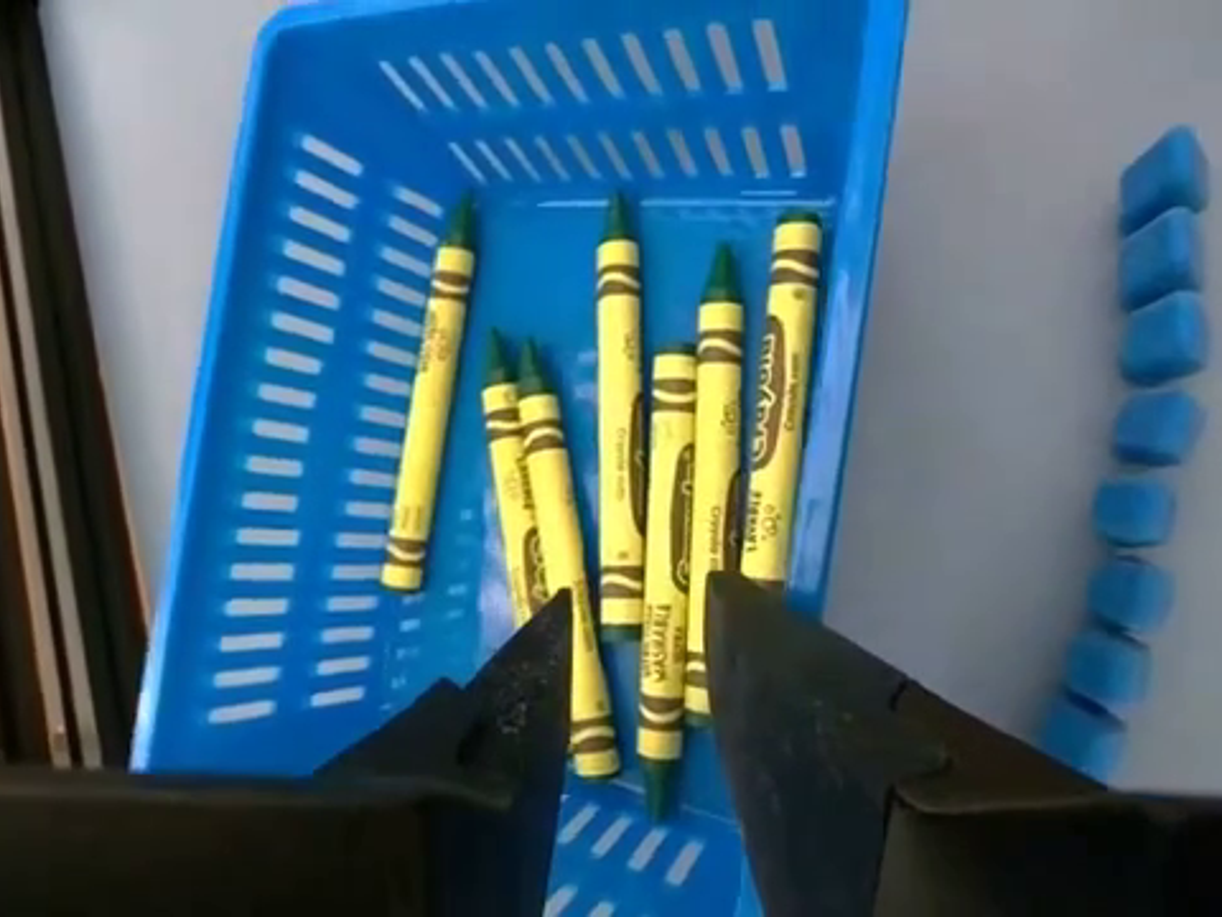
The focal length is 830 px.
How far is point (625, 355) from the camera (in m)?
0.167
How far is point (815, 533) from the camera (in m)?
0.101
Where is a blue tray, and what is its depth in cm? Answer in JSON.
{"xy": [703, 103], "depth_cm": 14.0}
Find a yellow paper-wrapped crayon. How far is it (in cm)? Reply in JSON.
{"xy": [596, 760], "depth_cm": 16.1}
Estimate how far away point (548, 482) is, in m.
0.171
